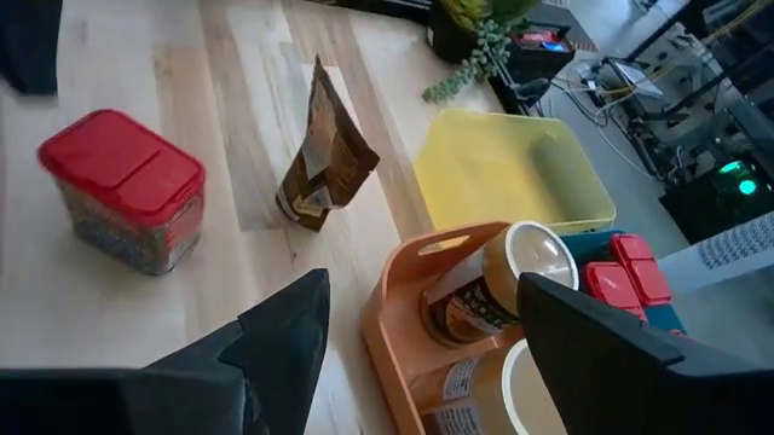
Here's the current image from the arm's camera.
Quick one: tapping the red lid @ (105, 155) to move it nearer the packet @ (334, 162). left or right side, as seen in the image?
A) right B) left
B

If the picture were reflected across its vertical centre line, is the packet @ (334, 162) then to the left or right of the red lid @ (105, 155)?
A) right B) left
B

